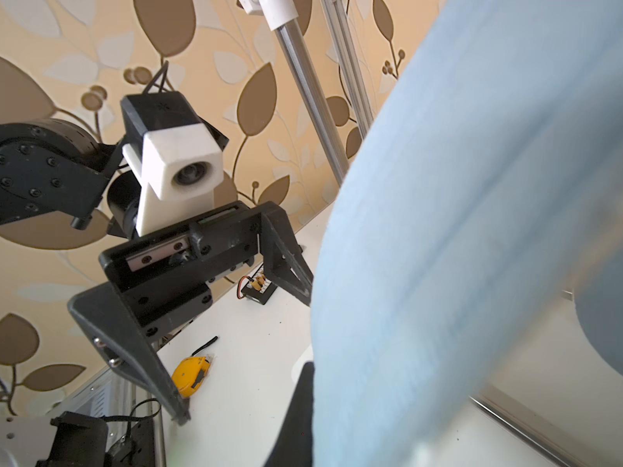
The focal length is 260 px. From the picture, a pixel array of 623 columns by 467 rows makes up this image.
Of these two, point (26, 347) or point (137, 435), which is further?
point (26, 347)

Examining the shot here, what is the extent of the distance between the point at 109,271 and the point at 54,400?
67.0 cm

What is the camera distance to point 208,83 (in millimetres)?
536

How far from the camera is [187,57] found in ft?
1.665

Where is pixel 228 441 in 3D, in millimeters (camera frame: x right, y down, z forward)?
(-114, 269, 373)

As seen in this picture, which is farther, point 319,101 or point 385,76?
point 385,76

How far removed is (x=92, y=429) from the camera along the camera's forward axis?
0.347m

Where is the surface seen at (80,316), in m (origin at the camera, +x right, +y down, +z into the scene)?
(-0.124, 0.042, 0.147)

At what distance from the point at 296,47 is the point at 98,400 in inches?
27.05

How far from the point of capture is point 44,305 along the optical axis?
20.75 inches

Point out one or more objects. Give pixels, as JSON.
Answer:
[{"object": "grey-blue insole", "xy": [469, 242]}]

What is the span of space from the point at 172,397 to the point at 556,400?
347 millimetres

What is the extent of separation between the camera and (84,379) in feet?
1.981

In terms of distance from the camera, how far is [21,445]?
11.68 inches

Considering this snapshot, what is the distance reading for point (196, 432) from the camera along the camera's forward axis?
0.405 meters

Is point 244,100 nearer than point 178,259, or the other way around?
point 178,259

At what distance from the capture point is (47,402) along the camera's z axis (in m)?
0.583

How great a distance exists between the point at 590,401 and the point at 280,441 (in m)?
0.347
